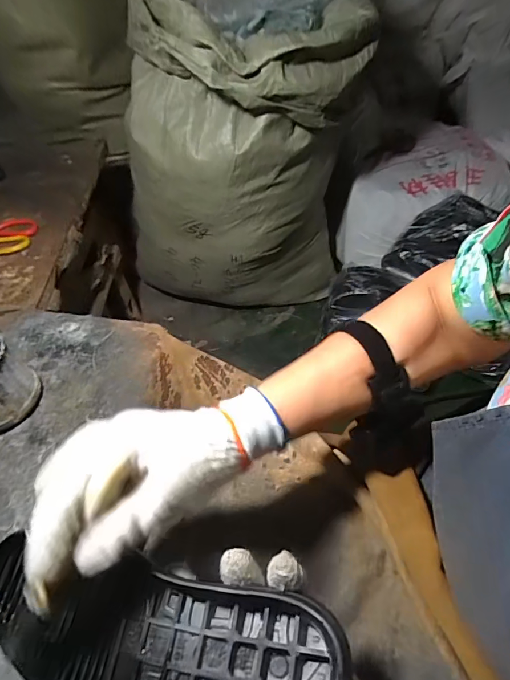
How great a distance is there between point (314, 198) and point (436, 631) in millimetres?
938

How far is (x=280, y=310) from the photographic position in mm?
1336

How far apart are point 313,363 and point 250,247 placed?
28.22 inches

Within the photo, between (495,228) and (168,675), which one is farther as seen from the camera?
(495,228)

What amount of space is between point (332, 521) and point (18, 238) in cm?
77.7

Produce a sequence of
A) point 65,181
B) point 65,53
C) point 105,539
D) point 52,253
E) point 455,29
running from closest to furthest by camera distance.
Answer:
point 105,539, point 52,253, point 65,181, point 65,53, point 455,29

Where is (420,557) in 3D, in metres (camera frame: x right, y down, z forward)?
(0.136, 0.178, 0.316)

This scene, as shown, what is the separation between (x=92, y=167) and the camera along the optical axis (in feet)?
3.260

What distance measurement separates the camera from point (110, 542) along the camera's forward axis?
0.800ft

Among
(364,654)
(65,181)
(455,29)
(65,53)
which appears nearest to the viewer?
(364,654)

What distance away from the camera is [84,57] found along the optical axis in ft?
3.551

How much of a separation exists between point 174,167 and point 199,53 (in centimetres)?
22.3

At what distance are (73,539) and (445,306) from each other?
316 mm

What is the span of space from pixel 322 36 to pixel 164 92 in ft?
1.111

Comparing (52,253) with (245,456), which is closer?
(245,456)

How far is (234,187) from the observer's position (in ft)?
2.797

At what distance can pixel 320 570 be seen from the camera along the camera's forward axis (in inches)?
15.12

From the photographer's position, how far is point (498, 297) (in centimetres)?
27.7

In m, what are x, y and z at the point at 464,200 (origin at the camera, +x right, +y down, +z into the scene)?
(0.544, -0.360, 1.030)

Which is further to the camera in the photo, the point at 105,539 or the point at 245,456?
the point at 245,456

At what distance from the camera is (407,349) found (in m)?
0.329

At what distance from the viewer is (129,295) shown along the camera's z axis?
1314 millimetres

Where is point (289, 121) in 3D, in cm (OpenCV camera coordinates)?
(6.8, -41.5, 77.6)
